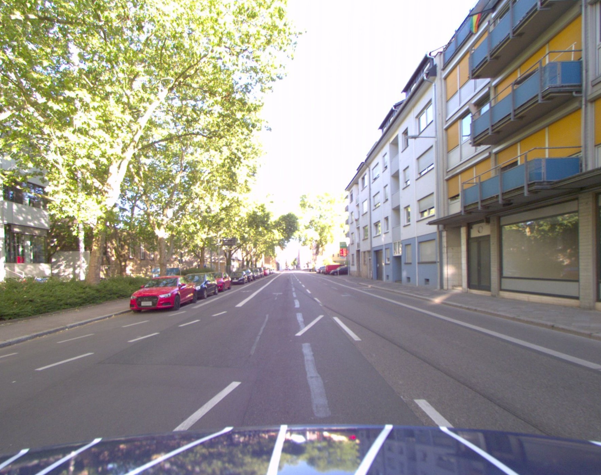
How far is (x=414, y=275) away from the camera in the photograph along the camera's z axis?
21.9 metres

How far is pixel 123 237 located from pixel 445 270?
3628cm

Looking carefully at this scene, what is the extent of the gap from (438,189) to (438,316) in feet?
31.7

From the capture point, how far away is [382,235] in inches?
1161

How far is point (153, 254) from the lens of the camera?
54.3 meters

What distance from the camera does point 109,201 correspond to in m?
14.7

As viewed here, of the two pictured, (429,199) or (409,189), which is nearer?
(429,199)

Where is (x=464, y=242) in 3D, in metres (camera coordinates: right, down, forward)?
(7.99, 0.36, 15.76)

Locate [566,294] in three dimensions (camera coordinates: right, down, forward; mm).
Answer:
(8374, 1847, 10128)

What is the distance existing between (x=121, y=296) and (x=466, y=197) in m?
16.8

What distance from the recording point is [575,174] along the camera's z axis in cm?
969

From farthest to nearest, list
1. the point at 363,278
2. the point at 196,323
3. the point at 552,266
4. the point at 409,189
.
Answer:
1. the point at 363,278
2. the point at 409,189
3. the point at 552,266
4. the point at 196,323

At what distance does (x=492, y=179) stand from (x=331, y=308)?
8.87 m

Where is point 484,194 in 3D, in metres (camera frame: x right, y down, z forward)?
(6.74, -1.51, 12.04)

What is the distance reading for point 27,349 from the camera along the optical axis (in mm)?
6887

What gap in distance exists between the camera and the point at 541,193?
31.7ft

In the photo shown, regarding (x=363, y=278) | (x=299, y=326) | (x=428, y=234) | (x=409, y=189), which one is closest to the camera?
(x=299, y=326)

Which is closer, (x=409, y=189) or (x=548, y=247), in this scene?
(x=548, y=247)

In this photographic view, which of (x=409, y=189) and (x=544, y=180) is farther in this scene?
(x=409, y=189)

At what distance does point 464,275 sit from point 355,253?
1007 inches

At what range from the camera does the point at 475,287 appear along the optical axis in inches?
584

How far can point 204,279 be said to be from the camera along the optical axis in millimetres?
18259

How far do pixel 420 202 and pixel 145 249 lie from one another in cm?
4537
